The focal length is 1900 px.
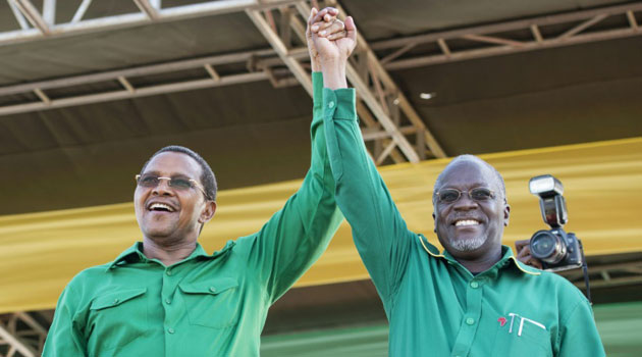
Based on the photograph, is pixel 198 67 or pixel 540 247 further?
pixel 198 67

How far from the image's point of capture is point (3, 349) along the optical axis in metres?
18.1

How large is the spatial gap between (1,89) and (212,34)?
2138 millimetres

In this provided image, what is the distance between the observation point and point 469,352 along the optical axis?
14.7ft

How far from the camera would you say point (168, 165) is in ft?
17.6

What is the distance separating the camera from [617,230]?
9641 mm

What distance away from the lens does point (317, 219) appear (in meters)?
5.17

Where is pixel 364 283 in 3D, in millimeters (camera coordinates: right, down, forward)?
(316, 762, 13891)

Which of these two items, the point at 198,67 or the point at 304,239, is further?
the point at 198,67

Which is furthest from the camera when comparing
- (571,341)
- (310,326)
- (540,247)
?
(310,326)

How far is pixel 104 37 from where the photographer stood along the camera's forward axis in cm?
1276

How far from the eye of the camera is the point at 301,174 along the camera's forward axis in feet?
47.9

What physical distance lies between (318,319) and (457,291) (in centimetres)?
867

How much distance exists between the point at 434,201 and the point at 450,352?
618mm

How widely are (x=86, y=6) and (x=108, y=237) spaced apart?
135 cm

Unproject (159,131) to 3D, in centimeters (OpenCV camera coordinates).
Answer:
(-125, -37, 1473)

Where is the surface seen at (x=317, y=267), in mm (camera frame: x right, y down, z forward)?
(-20, 499, 10648)

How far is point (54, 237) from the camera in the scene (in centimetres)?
1143

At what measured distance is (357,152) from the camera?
4871mm

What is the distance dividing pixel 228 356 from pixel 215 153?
32.4 ft

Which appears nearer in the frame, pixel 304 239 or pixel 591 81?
pixel 304 239

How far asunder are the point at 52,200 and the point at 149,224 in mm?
10309

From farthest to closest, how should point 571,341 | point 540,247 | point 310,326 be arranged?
point 310,326 → point 540,247 → point 571,341
